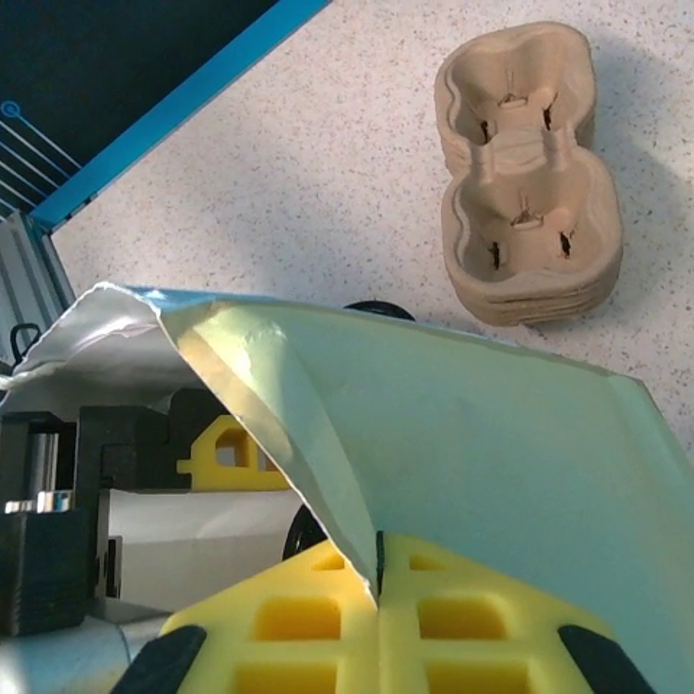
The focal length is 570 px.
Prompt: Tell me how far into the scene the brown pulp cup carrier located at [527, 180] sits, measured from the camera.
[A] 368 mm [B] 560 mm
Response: A

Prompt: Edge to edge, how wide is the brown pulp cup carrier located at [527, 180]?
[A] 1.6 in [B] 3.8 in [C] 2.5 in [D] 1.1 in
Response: B

